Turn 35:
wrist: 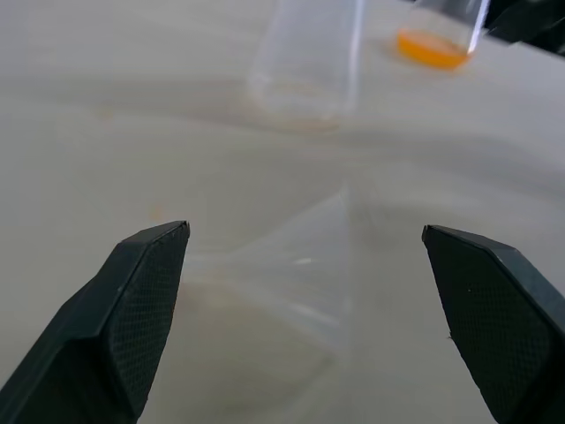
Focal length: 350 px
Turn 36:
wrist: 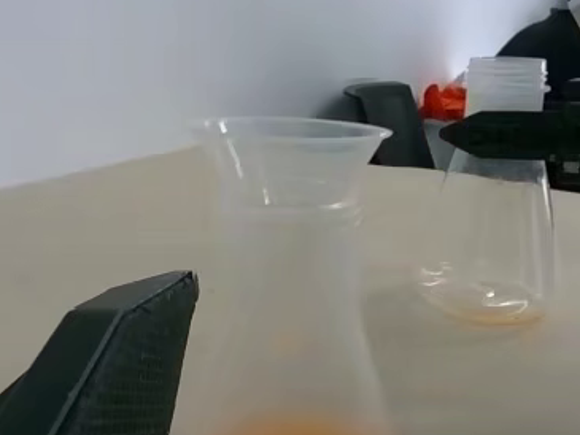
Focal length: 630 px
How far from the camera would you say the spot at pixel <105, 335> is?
71 millimeters

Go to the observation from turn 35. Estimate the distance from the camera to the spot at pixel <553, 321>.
57 millimeters

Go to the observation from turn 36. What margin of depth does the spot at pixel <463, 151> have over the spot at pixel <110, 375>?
302 millimeters

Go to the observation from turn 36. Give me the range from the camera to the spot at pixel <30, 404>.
64 millimeters

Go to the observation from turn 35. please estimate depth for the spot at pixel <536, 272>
67 millimeters

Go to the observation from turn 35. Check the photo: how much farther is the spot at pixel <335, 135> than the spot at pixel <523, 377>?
175 millimeters

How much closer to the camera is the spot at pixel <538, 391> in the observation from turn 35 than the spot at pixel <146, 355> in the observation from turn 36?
20 millimeters

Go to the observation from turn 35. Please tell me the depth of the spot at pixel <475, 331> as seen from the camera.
75 millimeters

